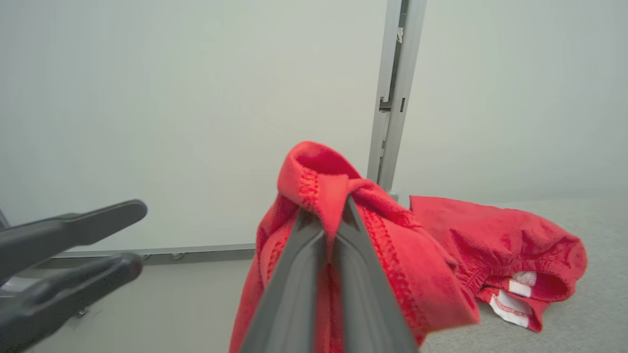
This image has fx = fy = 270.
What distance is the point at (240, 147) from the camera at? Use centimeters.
That's 64.8 cm.
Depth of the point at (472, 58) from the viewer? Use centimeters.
59.9 cm.
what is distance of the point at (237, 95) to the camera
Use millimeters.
591 mm from the camera.
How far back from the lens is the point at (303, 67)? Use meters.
About 0.579 m.
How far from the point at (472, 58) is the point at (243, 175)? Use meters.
They're about 0.616 m apart.
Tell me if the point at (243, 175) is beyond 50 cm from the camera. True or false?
True
